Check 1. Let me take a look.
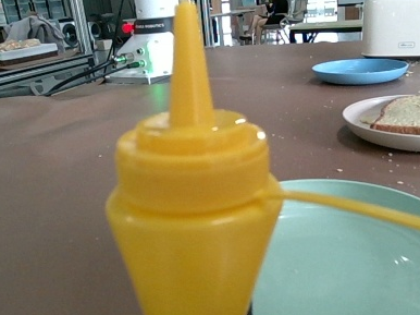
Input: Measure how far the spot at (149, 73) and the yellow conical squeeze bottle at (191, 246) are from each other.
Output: 39.7 inches
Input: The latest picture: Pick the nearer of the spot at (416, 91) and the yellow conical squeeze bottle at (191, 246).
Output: the yellow conical squeeze bottle at (191, 246)
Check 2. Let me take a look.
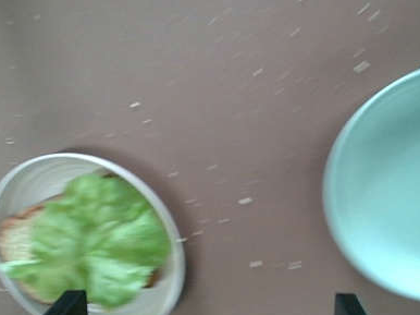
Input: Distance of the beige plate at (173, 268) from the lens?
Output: 15.9 inches
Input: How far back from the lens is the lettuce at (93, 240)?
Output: 16.2 inches
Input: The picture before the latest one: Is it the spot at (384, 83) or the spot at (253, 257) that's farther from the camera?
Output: the spot at (384, 83)
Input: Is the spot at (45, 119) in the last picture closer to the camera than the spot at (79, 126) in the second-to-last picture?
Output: yep
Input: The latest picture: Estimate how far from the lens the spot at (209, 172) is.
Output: 15.1 inches
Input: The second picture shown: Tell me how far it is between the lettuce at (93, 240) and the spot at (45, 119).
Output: 4.9 inches
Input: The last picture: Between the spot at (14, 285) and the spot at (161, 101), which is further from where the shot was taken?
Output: the spot at (14, 285)
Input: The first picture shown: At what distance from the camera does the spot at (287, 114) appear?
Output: 26.0 inches
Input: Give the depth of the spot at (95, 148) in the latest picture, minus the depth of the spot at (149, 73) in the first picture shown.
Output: -25.8 inches
